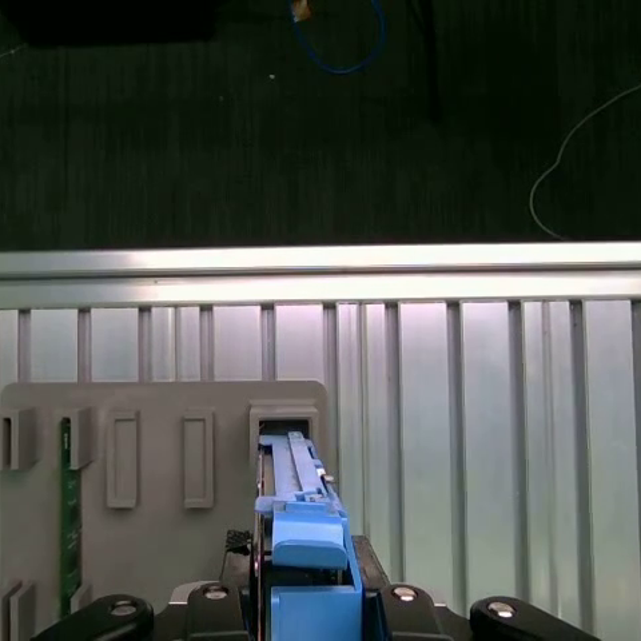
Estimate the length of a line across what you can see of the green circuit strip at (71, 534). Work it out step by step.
True size ≈ 10.3 cm
Edge pixels: (71, 430), (71, 600)
Apparent size = 600 − 430 = 170 px
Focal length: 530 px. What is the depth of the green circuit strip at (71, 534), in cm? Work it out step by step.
Depth = focal length × true size / apparent size = 530 × 10.3 / 170 = 32.1 cm
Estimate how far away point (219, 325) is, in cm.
34.0
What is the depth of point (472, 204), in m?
1.164
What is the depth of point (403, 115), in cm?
116.9
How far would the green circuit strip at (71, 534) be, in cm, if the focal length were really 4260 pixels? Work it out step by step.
Depth = focal length × true size / apparent size = 4260 × 10.3 / 170 = 258.1 cm
